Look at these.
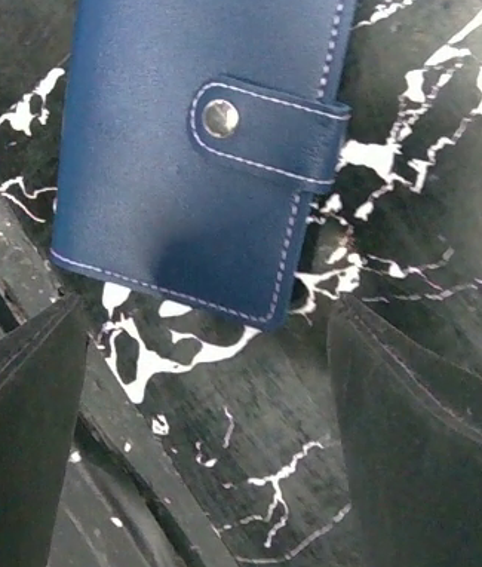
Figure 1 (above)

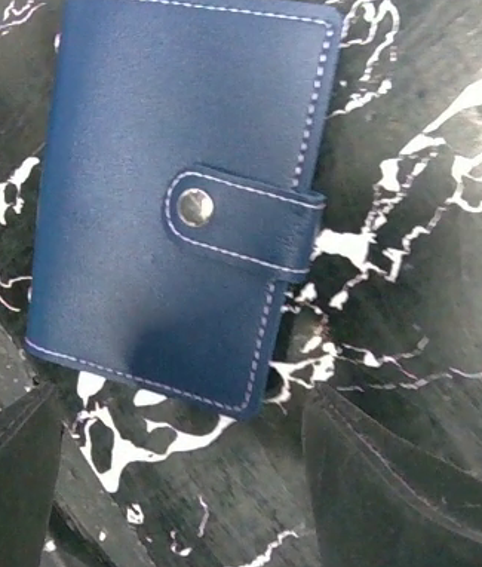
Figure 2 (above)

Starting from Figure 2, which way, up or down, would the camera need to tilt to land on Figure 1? Down.
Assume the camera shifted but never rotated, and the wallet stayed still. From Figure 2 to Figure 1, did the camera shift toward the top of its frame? No.
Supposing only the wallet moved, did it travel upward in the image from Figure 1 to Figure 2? No.
